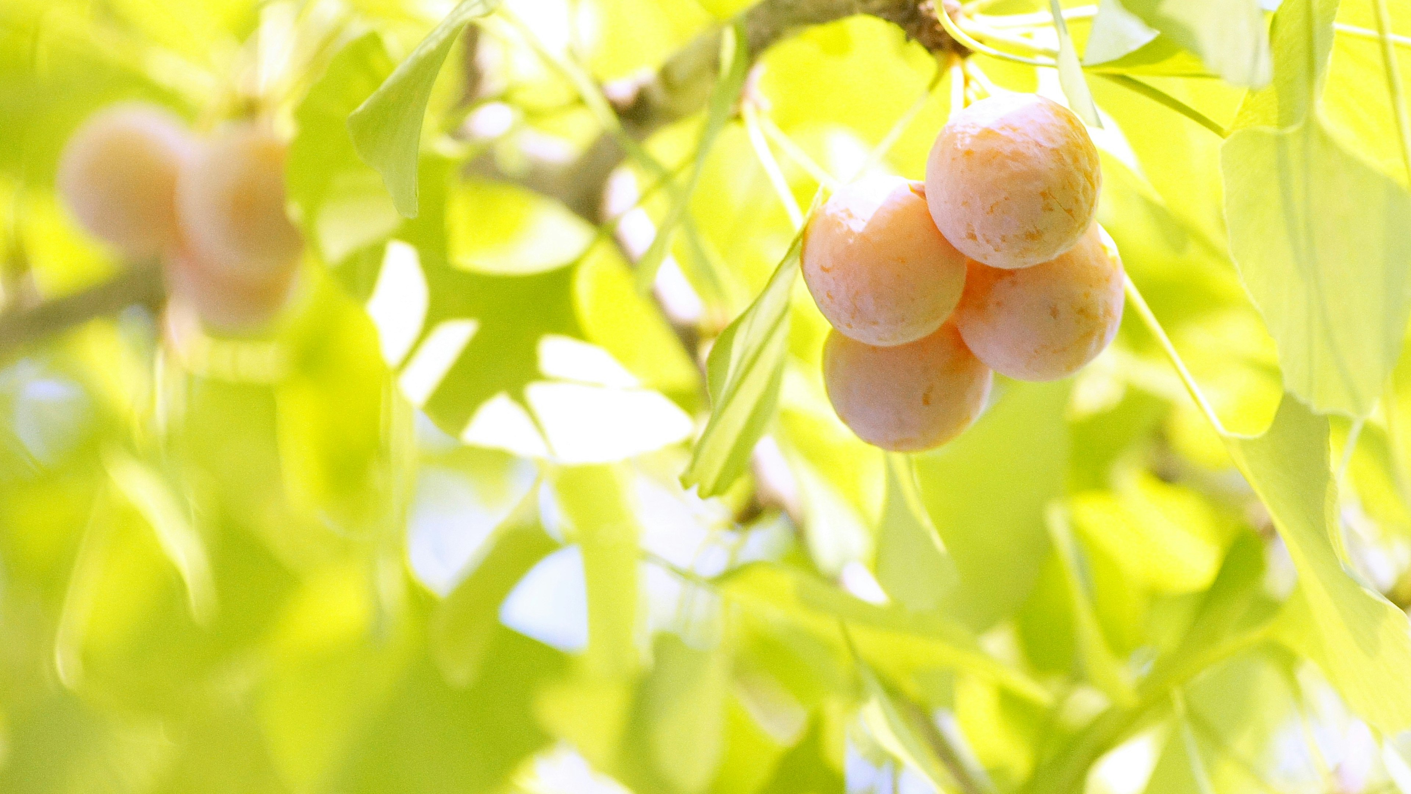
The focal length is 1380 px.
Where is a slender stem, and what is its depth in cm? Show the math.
Pixel: (1173, 355)
Edge pixels: (1122, 276), (1224, 434)
Size in pixels = sqrt((1224 - 1122)^2 + (434 - 276)^2) = 188 px
True size ≈ 2.8 cm
Distance = focal length * true size / size in pixels = 1380 * 2.8 / 188 = 20.6 cm
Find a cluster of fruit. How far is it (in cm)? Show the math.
Pixel: (964, 274)
Edge pixels: (843, 418), (1085, 127)
Size in pixels = sqrt((1085 - 843)^2 + (418 - 127)^2) = 378 px
True size ≈ 5.0 cm
Distance = focal length * true size / size in pixels = 1380 * 5.0 / 378 = 18.3 cm
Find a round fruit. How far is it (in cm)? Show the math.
Pixel: (1013, 180)
Edge pixels: (941, 232), (1085, 127)
Size in pixels = sqrt((1085 - 941)^2 + (232 - 127)^2) = 178 px
True size ≈ 2.2 cm
Distance = focal length * true size / size in pixels = 1380 * 2.2 / 178 = 17.1 cm
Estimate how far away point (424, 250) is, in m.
0.260
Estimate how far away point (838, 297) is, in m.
0.181
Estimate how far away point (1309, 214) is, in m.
0.170
